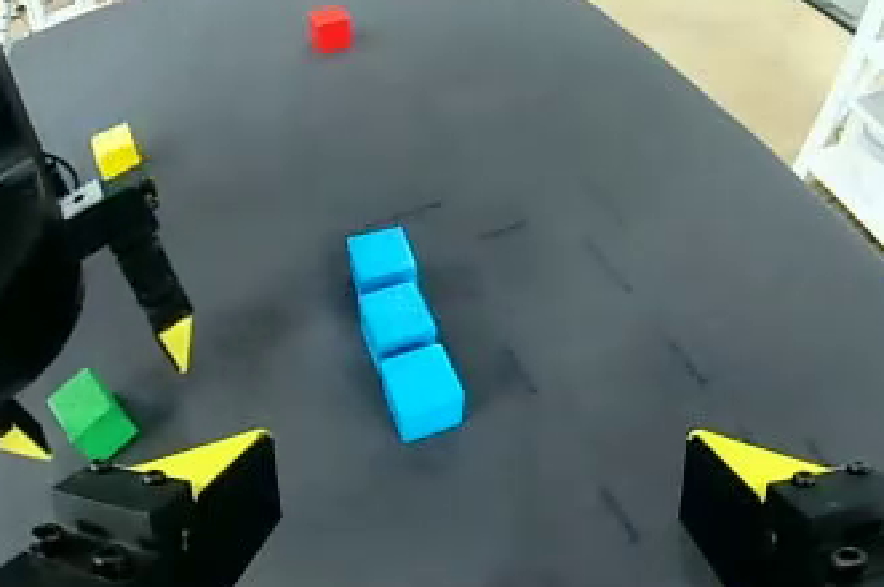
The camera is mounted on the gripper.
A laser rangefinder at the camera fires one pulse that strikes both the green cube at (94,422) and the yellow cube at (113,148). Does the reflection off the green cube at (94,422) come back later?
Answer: no
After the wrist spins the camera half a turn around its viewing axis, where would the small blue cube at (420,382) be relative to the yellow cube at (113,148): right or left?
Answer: left
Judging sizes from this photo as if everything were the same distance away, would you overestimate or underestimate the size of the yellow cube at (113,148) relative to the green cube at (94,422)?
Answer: underestimate
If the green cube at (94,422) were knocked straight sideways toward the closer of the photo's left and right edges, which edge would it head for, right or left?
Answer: left
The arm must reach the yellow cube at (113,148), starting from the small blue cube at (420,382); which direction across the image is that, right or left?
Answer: left
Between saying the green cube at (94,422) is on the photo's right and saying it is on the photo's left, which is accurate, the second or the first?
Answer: the second
